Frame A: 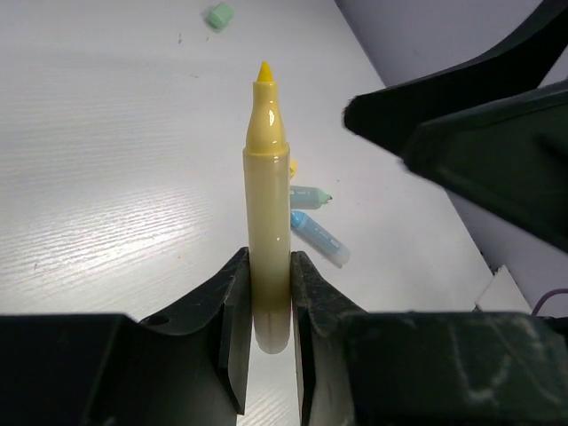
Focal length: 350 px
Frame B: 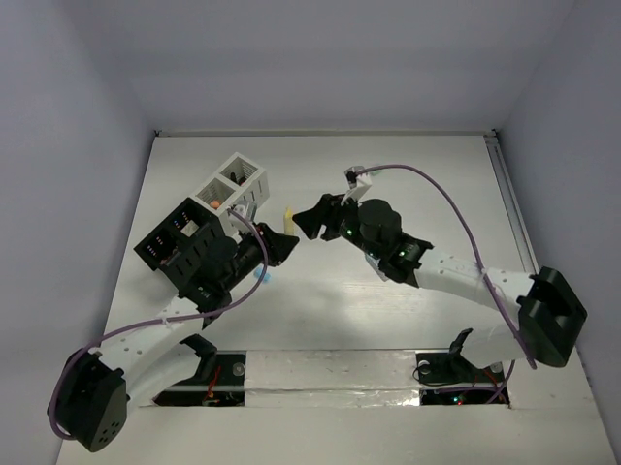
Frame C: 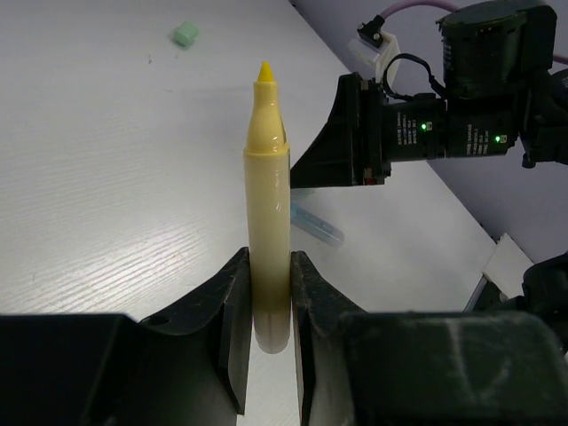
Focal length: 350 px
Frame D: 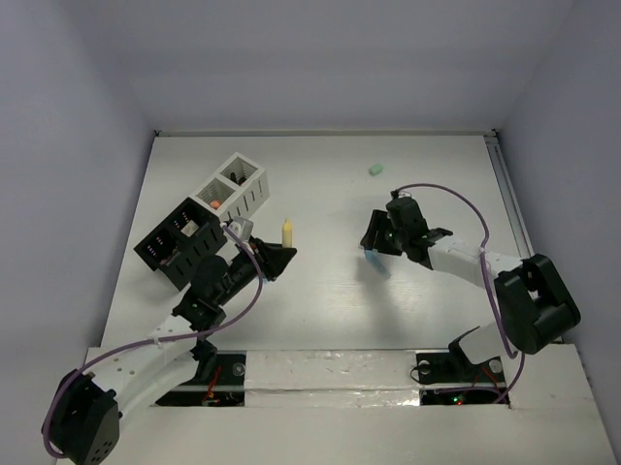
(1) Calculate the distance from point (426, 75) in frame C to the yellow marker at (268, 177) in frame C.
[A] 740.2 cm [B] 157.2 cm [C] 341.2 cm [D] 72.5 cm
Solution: D
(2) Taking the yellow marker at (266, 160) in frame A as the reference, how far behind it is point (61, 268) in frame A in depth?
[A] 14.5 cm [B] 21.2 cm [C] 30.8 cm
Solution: A
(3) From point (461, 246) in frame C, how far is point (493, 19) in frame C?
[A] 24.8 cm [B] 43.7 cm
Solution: B
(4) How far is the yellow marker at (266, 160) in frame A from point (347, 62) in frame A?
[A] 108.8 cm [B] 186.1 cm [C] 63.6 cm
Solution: C
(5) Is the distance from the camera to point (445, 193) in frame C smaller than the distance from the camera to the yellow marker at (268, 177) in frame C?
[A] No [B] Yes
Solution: A
